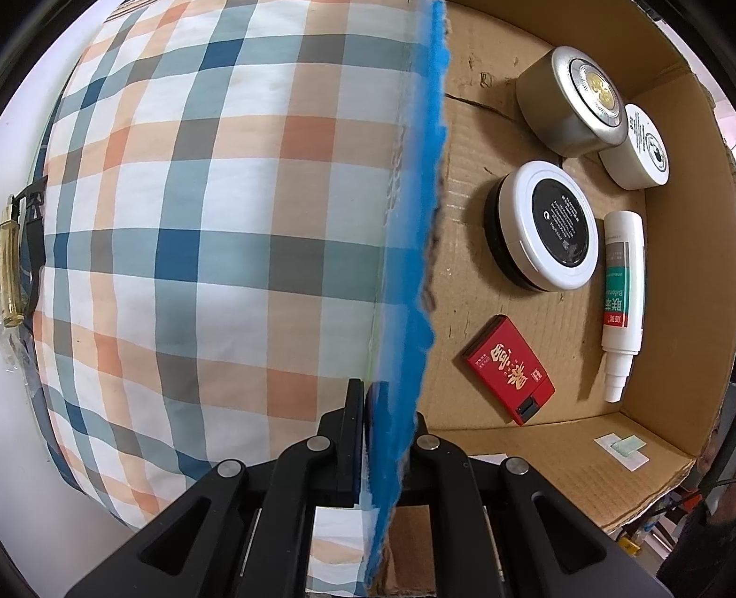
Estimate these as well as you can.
Q: Find a silver round tin. Give the pixel, then the depth in m. Write skip for anything that's not in the picture.
A: (x=571, y=102), 0.10 m
Q: Give the depth of point (x=287, y=190) relative to the camera. Round it.
A: 0.15 m.
Q: Tell me the distance between the camera and the cardboard box at (x=465, y=255). Round it. Write skip for anything that's not in the picture.
A: 0.15 m.
